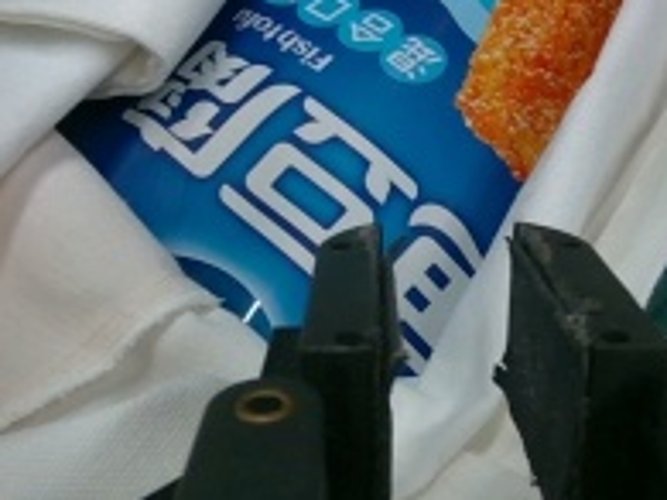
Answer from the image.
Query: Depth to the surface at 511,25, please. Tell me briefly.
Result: Somewhere near 196 millimetres.
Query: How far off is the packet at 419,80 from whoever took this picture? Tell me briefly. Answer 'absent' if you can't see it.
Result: Roughly 190 millimetres.
